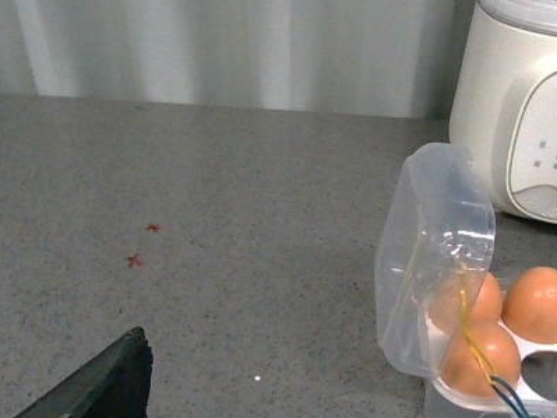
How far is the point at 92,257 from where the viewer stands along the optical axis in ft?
1.42

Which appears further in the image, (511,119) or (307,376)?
(511,119)

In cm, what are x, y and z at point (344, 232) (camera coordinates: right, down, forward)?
(5.5, 2.0, 46.3)

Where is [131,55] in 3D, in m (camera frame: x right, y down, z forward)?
(-0.178, -0.187, 0.707)

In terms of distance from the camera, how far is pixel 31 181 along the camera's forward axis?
54.7 cm

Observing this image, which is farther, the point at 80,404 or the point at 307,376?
the point at 307,376

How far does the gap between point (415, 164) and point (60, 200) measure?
37.3cm

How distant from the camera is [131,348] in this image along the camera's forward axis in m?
0.09

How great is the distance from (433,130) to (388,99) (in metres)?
0.07

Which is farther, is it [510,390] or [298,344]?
[298,344]

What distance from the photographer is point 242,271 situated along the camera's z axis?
41.6 centimetres

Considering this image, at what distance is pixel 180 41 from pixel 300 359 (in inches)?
18.88

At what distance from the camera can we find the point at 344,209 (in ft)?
1.64

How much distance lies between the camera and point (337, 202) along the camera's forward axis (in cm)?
51.1

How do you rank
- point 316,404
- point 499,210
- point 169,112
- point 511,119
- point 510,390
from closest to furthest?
point 510,390
point 316,404
point 511,119
point 499,210
point 169,112

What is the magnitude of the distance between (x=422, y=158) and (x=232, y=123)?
1.563ft

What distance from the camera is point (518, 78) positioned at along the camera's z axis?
413 mm

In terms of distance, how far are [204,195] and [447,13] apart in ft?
1.17

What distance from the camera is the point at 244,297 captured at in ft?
1.27

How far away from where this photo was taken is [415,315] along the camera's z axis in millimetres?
240

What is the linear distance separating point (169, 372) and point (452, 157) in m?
0.20

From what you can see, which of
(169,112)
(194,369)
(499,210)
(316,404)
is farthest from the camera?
(169,112)

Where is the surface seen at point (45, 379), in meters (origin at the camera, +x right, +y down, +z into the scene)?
(-0.132, 0.097, 0.324)
